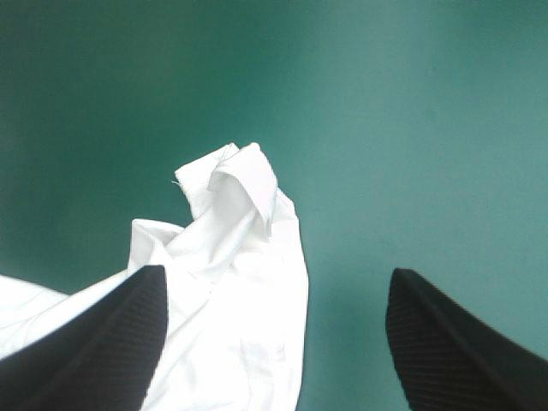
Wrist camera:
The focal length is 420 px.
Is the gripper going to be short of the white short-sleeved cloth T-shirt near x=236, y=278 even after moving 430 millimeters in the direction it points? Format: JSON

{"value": false}

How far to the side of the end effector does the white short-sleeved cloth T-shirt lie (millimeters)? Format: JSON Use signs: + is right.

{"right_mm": -30}

